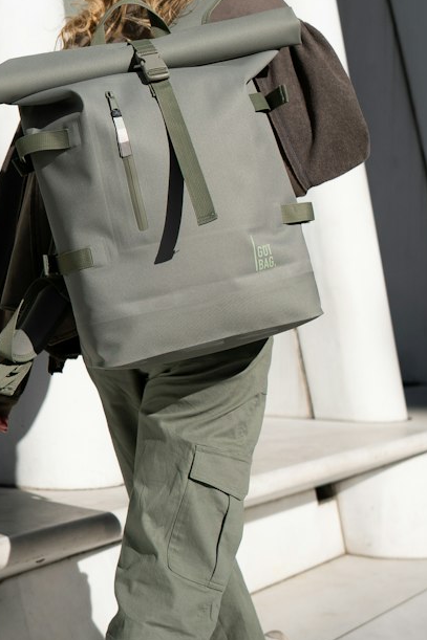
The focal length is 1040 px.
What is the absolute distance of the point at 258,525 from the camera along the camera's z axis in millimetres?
3781

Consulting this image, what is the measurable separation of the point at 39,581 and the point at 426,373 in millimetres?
3411

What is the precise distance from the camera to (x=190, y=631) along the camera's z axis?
1.84 metres

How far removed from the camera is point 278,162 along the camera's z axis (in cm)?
175

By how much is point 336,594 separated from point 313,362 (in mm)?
983

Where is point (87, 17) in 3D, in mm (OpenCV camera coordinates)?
(-248, -598, 2007)

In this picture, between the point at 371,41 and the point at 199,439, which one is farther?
the point at 371,41

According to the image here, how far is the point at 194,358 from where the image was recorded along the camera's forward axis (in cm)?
185

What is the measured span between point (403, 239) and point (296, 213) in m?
4.07

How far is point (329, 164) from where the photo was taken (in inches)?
77.1

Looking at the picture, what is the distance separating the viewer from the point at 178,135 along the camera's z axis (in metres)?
1.63

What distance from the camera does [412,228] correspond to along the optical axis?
567 cm

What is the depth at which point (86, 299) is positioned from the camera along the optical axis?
1670 millimetres

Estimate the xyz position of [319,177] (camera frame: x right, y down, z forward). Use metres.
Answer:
(0.20, -0.27, 1.97)

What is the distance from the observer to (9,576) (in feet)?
9.10

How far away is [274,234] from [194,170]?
0.19 meters

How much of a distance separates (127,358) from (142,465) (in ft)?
0.99

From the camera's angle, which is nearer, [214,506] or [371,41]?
[214,506]

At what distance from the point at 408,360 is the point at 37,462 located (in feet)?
10.5

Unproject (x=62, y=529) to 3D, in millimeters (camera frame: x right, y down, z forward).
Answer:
(-368, 508, 2514)
